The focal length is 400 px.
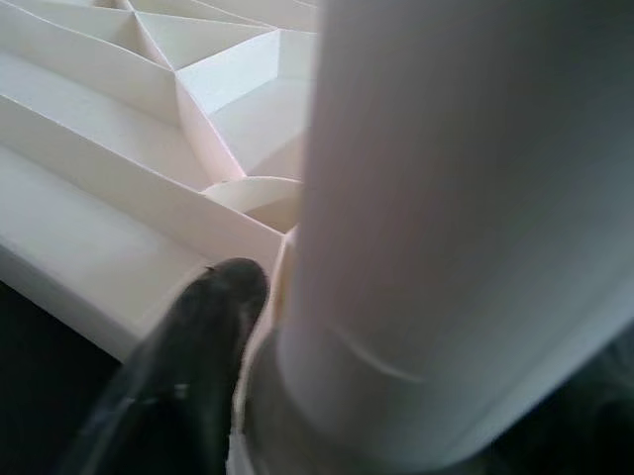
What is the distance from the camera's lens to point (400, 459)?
0.197 ft

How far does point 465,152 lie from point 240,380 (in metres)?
0.057

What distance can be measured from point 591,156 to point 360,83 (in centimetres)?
3.4

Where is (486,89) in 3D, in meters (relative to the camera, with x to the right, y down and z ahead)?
(0.020, -0.017, 0.047)

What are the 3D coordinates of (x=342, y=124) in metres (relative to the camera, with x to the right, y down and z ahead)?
(0.004, -0.019, 0.069)

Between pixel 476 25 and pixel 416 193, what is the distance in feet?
0.070

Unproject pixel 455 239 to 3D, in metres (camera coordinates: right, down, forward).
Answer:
(0.018, 0.001, 0.054)

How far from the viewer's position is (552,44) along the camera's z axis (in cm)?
4.3

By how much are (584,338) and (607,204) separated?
0.97 inches

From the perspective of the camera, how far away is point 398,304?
6.0 centimetres

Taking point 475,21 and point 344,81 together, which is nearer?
point 475,21

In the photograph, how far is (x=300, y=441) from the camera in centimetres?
6.3

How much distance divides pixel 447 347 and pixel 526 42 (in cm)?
4.2

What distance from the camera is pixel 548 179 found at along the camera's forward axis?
0.160 ft

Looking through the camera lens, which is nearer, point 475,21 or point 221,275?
point 475,21

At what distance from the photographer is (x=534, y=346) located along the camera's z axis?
64 millimetres

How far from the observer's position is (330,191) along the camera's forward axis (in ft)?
0.226

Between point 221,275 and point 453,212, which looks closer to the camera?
point 453,212

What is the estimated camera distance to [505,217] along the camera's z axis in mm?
51

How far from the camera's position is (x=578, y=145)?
4.7 centimetres
